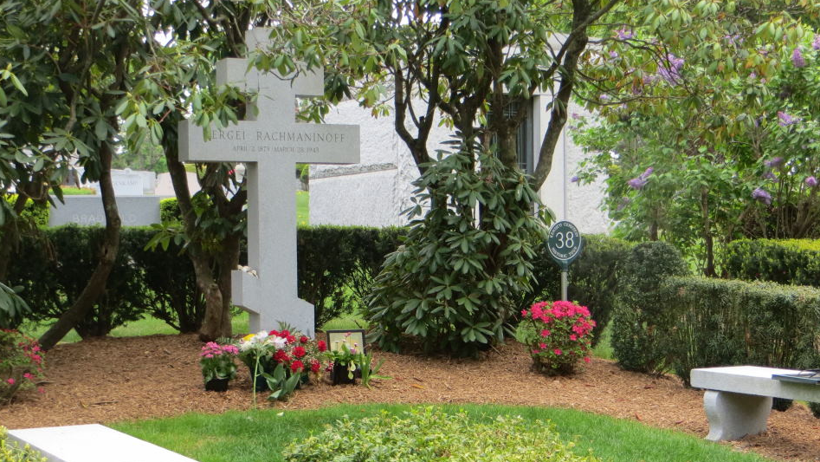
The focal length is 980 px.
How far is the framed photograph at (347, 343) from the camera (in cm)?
894.5
